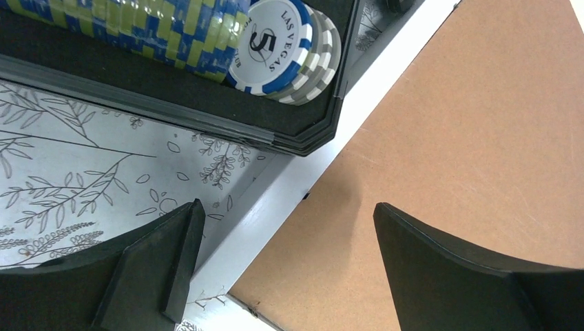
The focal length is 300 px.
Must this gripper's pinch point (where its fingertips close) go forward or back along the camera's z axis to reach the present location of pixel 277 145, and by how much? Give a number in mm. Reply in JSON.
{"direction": "back", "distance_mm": 31}

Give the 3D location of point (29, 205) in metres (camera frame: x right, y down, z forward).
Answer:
(-0.113, 0.016, 0.126)

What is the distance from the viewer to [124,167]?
0.14 metres

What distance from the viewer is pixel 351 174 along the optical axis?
0.16 meters

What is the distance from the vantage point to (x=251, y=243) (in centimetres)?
14.1

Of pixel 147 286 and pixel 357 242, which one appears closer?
pixel 147 286

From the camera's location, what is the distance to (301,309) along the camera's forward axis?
158mm

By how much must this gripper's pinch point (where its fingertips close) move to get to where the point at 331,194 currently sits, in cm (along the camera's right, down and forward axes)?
(2.3, -0.5, 1.0)

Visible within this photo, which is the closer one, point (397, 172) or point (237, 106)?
point (237, 106)

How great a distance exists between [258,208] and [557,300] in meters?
0.11

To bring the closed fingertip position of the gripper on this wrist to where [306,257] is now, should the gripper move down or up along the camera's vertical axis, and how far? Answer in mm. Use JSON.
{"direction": "down", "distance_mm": 28}

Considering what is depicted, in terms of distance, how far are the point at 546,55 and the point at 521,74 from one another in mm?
30

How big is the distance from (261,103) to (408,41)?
0.360 feet

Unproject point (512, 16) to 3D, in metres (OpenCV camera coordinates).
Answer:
(0.154, -0.108, 0.207)

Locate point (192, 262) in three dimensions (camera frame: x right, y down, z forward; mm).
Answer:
(-45, 42, 131)

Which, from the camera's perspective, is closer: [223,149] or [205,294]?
[205,294]

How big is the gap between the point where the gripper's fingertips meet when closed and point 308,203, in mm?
12

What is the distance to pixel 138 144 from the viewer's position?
14.0 cm

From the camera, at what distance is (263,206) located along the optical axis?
0.469ft

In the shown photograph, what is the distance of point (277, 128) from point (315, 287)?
0.09 meters

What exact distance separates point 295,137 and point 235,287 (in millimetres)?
80

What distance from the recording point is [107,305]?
7.2cm

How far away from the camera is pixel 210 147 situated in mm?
153

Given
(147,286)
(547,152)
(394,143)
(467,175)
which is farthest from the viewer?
(547,152)

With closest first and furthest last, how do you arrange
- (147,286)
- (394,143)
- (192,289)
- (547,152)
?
(147,286) → (192,289) → (394,143) → (547,152)

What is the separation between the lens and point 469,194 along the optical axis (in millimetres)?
200

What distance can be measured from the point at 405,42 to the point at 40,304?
18.8 cm
